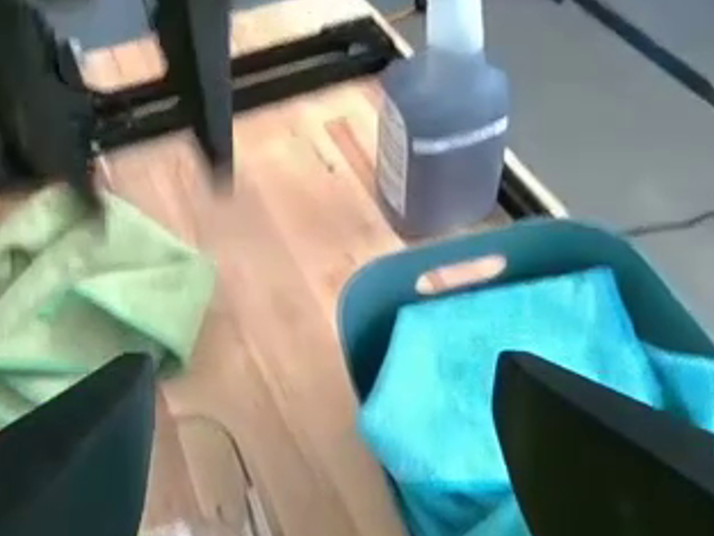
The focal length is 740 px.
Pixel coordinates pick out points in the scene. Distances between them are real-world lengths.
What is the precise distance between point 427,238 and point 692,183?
153.8cm

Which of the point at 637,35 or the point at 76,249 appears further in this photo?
the point at 637,35

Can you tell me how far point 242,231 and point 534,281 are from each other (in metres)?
0.268

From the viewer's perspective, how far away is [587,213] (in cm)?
186.6

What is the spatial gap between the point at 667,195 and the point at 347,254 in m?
1.514

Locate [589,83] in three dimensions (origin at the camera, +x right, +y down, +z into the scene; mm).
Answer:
(666, -538, 2235)

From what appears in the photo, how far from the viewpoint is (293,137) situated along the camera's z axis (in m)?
0.727

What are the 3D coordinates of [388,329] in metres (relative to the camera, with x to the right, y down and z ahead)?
(0.019, 0.039, 0.475)

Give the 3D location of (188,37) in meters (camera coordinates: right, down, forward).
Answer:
(-0.053, -0.072, 0.226)

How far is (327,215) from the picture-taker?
0.654 meters

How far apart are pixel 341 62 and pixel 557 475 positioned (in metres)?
0.740

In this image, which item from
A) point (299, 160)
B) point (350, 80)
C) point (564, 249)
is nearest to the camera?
point (564, 249)

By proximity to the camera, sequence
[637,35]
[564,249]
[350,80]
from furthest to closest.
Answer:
[637,35]
[350,80]
[564,249]

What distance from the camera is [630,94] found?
219.9cm

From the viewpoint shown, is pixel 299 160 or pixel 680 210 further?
pixel 680 210

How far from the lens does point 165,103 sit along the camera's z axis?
0.749m

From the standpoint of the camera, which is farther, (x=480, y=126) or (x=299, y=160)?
(x=299, y=160)

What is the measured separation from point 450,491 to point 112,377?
0.311 meters

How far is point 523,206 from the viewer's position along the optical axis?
647 mm

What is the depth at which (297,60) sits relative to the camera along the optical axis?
0.807 metres

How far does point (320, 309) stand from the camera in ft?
1.921

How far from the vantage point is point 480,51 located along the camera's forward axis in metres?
0.536

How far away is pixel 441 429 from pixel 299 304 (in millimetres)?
226
